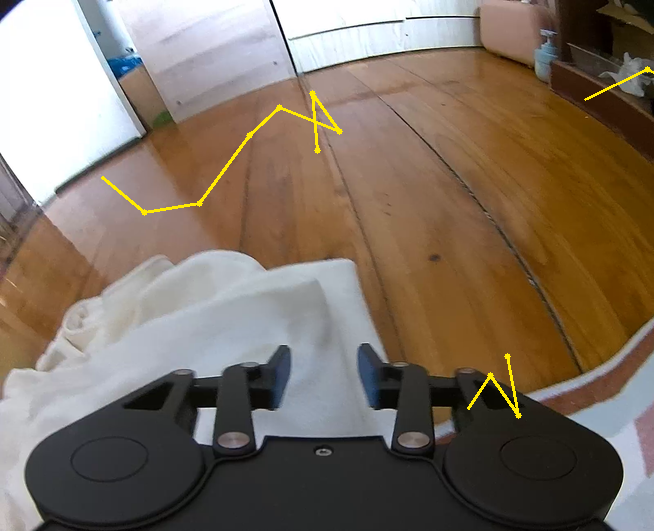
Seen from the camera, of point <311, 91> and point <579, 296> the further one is point <311, 91>.
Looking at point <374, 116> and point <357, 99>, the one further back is point <357, 99>.
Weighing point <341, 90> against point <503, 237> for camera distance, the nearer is point <503, 237>.
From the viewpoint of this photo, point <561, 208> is 10.0 inches away.
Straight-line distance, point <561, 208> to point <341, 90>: 22.5 inches.
